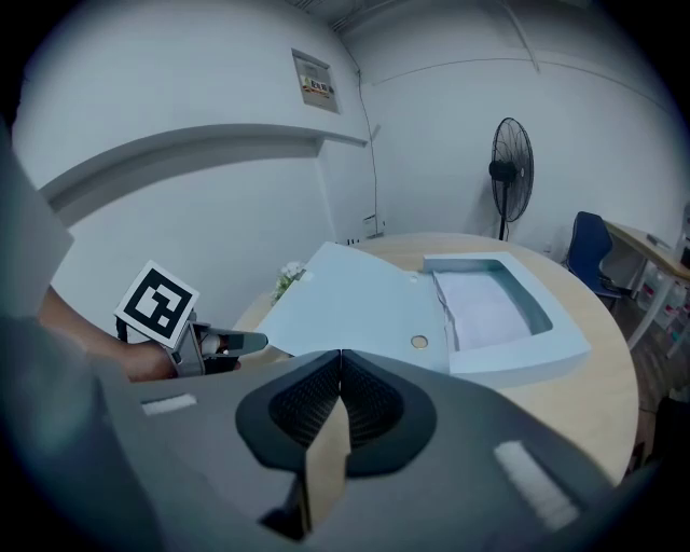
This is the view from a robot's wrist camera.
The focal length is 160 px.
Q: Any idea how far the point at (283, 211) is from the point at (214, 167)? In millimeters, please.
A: 500 millimeters.
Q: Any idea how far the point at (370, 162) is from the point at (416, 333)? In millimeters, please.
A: 1866 millimeters.
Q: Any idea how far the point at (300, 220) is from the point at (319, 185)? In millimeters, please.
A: 365 millimeters.
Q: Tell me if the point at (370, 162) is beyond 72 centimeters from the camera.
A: Yes.
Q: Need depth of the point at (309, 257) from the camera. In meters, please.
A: 1.283 meters.
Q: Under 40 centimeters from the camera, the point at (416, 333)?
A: Yes.
